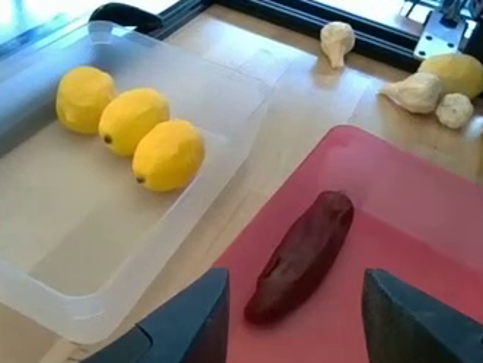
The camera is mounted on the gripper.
What is the lateral distance, with direction, from the gripper tips to the pink tray at (480,254)?
A) 0.172 metres to the right B) 0.172 metres to the left

A) 0.172 metres to the right

How far away from the viewer does the pink tray at (480,254) sit?
A) 0.375 metres B) 0.668 metres

A) 0.375 metres

